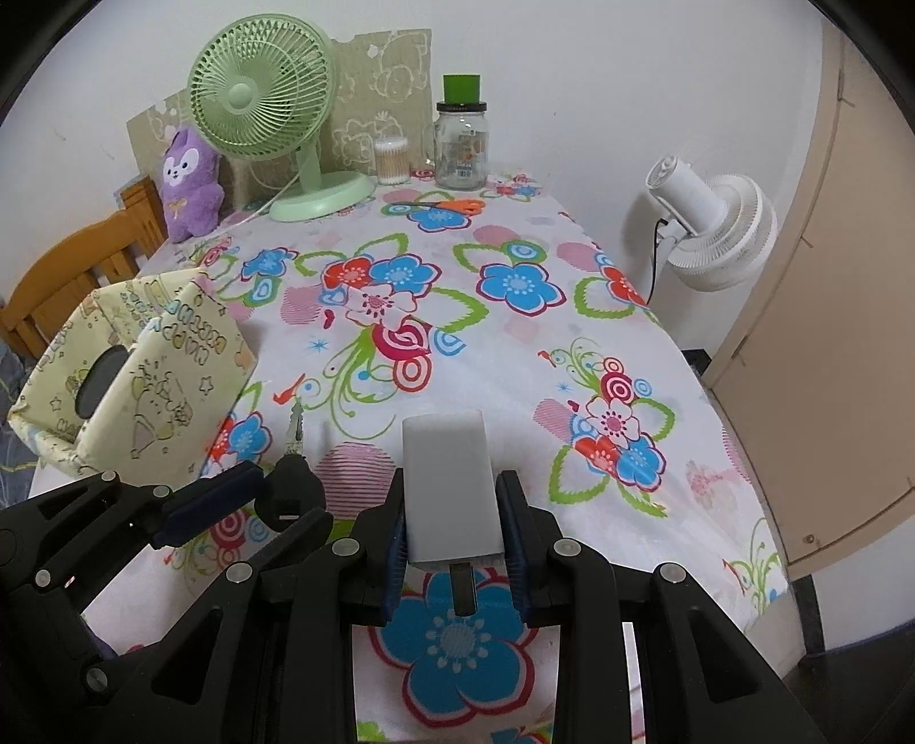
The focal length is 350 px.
Width-wise, the white block comes in at 2.4 cm.
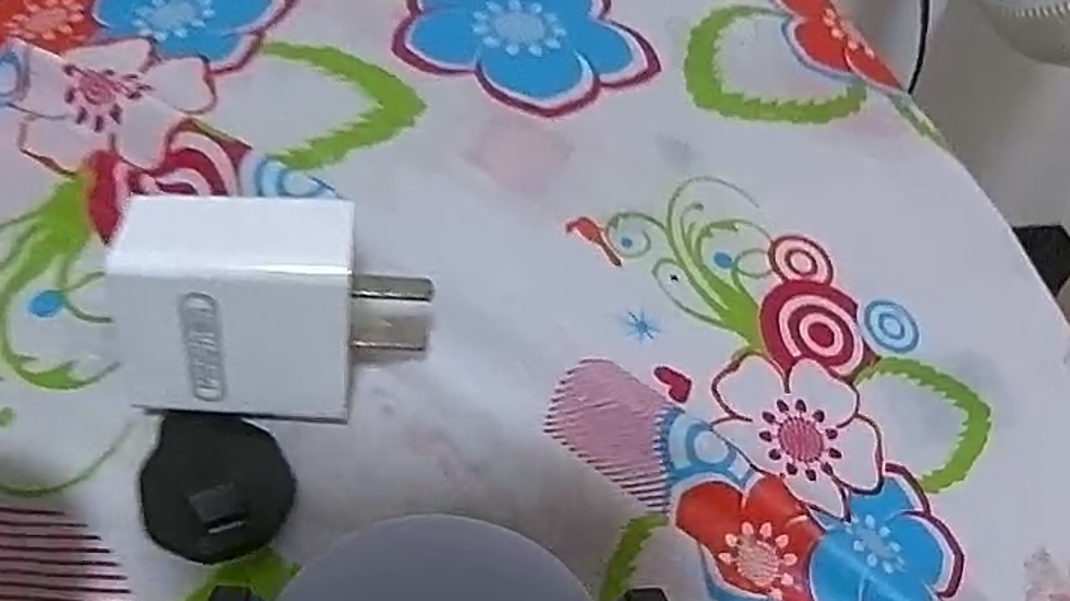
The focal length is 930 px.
Width-wise, the white charger comes in at 4.3 cm.
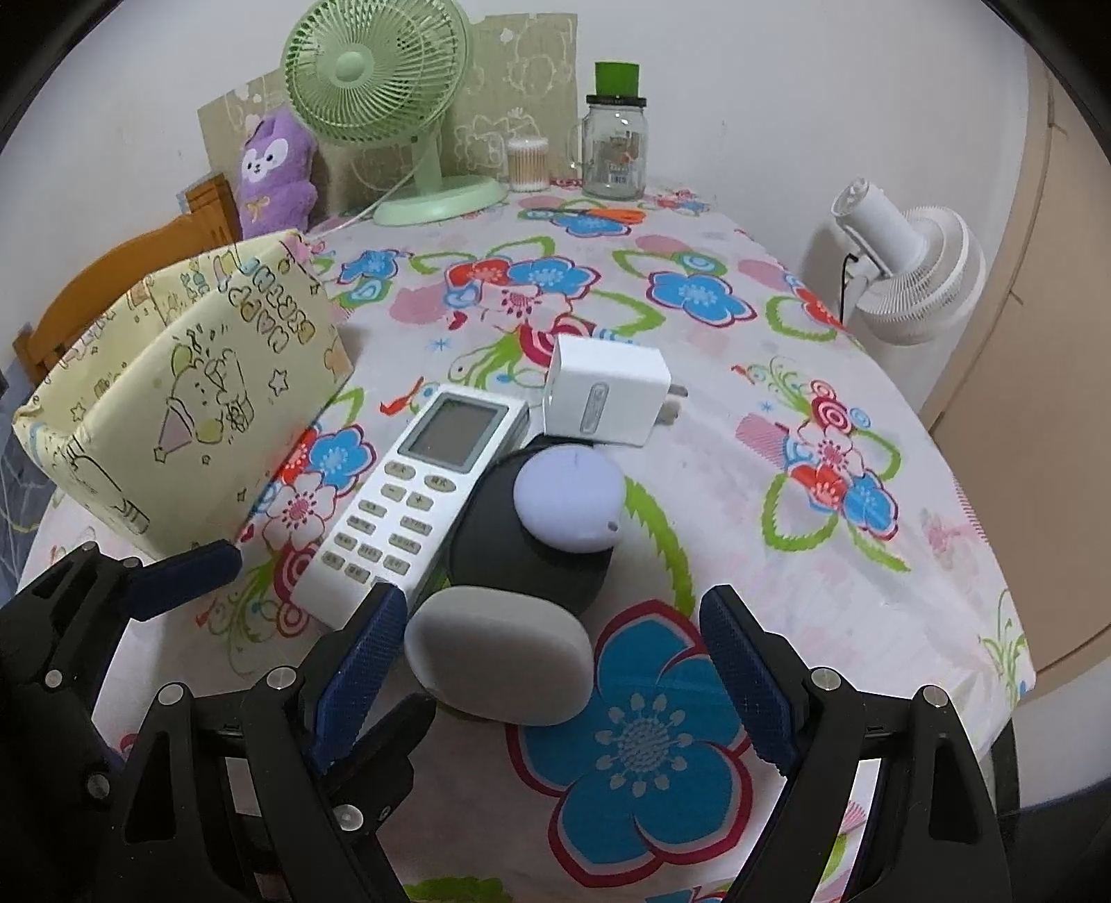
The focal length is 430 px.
Width-wise, the lavender puck comes in at 3.7 cm.
